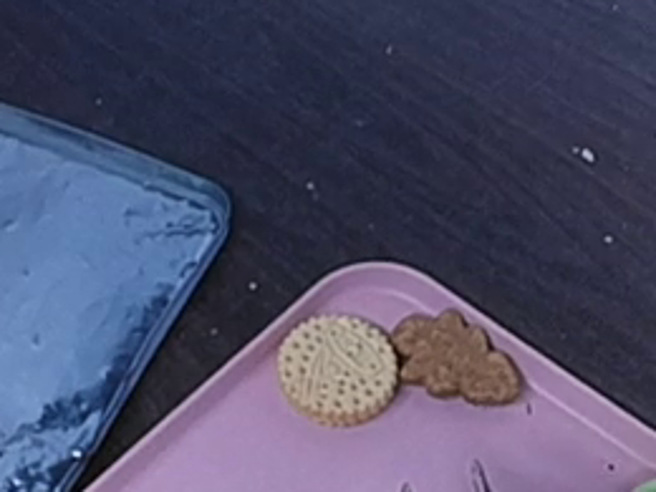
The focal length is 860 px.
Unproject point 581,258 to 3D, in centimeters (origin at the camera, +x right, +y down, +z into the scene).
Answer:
(11.6, 0.6, 38.2)

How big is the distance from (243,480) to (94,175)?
0.17 metres

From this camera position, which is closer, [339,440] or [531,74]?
[339,440]

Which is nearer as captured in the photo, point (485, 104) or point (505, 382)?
point (505, 382)

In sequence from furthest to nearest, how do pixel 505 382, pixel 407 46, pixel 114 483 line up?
pixel 407 46, pixel 505 382, pixel 114 483

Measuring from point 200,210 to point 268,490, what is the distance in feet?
0.47

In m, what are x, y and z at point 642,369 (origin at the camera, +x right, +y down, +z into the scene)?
(0.132, 0.054, 0.345)

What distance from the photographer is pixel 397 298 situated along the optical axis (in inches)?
14.30

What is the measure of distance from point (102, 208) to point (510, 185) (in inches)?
7.76

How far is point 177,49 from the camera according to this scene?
473mm

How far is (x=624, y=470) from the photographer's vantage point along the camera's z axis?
31.3 centimetres

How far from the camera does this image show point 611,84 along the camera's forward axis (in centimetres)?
45.7

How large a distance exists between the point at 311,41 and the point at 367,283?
174 mm

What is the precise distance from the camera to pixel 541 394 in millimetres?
334

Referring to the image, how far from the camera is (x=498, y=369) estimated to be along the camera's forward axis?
0.33m

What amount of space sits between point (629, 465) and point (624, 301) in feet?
0.27

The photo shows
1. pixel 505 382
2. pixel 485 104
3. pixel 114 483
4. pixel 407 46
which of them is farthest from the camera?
pixel 407 46

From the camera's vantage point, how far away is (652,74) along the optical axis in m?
0.46

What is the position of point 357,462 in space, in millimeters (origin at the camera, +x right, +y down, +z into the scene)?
(10, 82, 319)

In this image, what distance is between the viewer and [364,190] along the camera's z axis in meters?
0.41

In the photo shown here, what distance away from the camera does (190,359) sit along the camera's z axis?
13.86 inches

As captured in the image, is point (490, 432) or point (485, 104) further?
point (485, 104)

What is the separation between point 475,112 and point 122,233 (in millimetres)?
191
